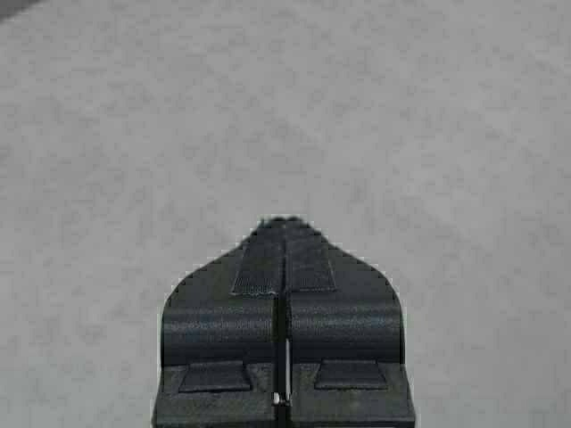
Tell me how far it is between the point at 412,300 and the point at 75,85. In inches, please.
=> 34.2 inches
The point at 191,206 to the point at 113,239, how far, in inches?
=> 6.3 inches
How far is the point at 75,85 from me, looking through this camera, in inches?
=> 50.2 inches
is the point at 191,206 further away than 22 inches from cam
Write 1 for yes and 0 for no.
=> 1
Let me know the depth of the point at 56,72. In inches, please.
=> 50.8 inches
